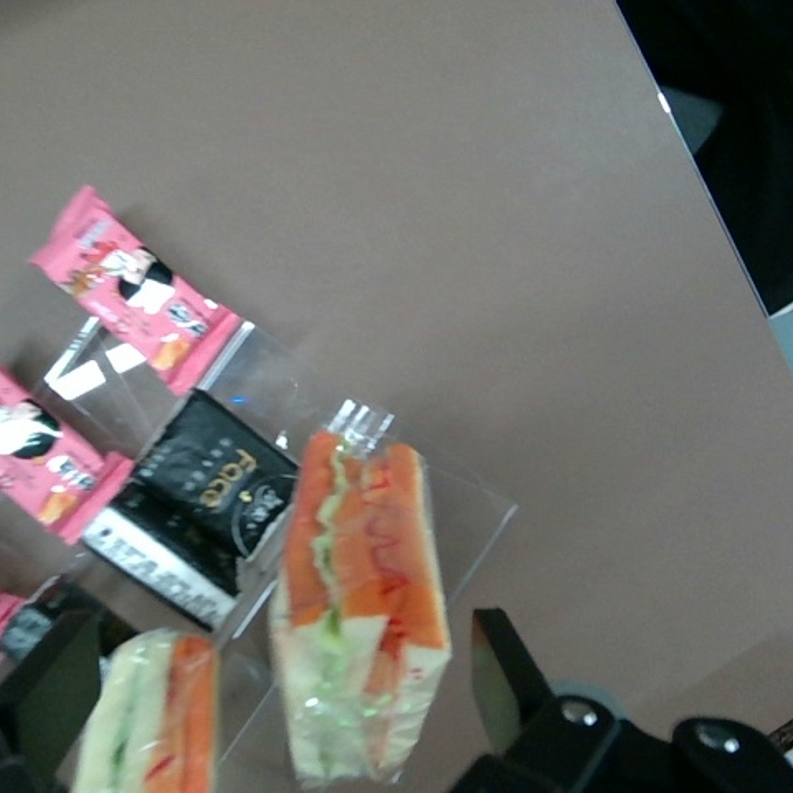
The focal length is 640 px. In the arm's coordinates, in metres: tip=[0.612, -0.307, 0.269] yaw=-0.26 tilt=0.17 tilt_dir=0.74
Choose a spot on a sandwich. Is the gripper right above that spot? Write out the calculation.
Sandwich: at (362, 645)
Going straight down, the gripper lands at: (288, 568)
Gap right in the image ~ 0.020 m
Gap up in the image ~ -0.017 m
Image right, in the arm's axes = (cos(yaw), sin(yaw)) = (cos(-0.26), sin(-0.26)) = (0.966, -0.257)
Image up, in the arm's axes = (-sin(yaw), cos(yaw)) = (0.257, 0.966)
Move = gap right * image right + gap up * image up = 0.020 * (0.966, -0.257) + (-0.017) * (0.257, 0.966) = (0.015, -0.022) m
Target = tip + move = (0.612, -0.307) + (0.015, -0.022) = (0.627, -0.329) m
Length of the move = sqrt(0.015**2 + (-0.022)**2) = 0.027 m
Lined up (within 0.02 m)? 0.027 >= 0.02, so no
